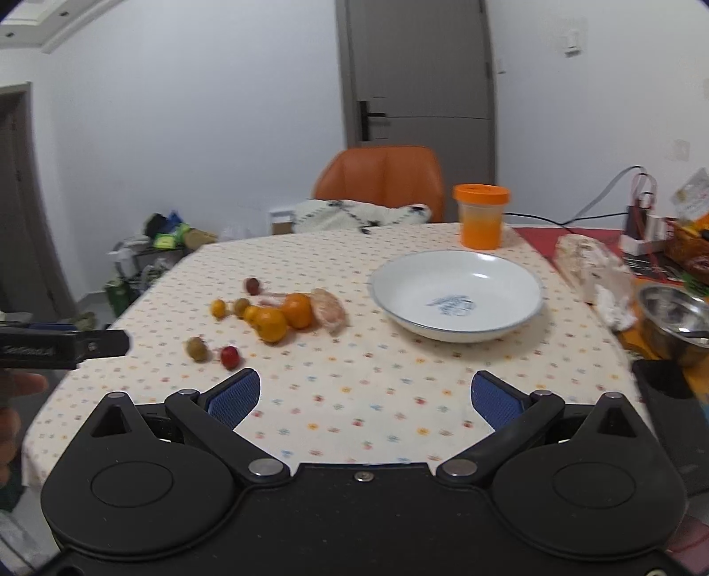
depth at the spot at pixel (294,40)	1.426 m
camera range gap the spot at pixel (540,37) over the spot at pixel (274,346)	0.583 m
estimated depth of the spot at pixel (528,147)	1.326 m
